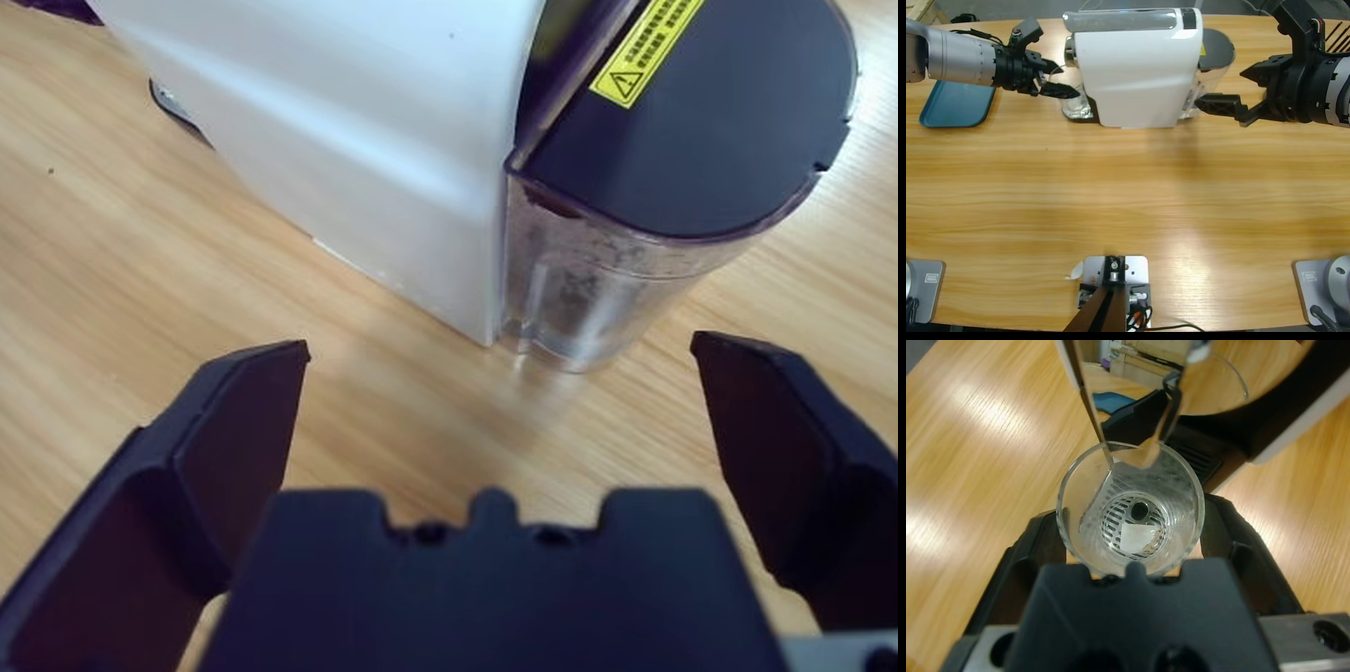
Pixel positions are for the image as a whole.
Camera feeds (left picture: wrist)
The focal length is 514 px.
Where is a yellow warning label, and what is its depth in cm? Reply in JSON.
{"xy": [647, 44], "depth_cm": 14.0}
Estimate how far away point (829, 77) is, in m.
0.14
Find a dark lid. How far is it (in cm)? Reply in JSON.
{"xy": [703, 96], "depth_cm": 13.6}
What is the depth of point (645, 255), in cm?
13.5
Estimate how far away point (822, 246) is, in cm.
30.9
